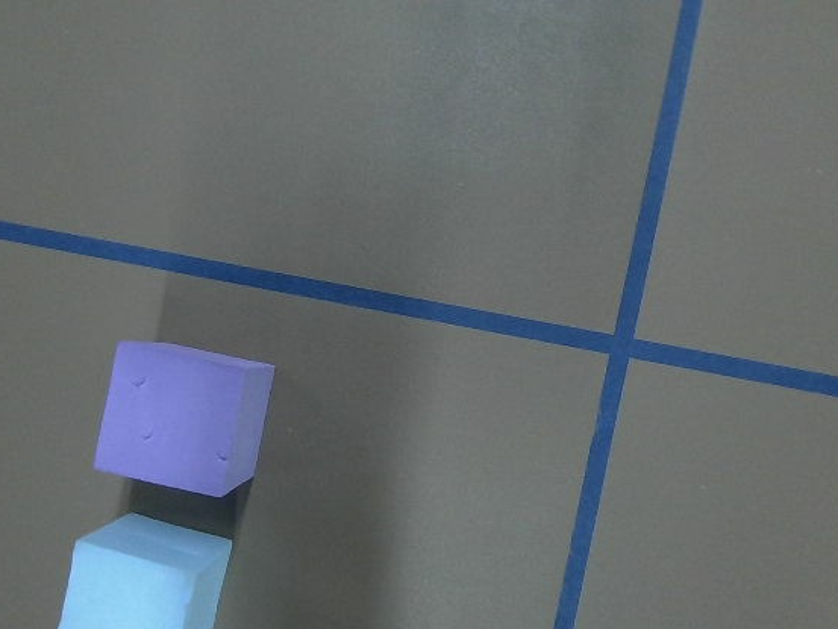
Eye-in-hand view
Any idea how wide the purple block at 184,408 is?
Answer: 7.6 cm.
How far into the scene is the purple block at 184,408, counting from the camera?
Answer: 31.5 cm.
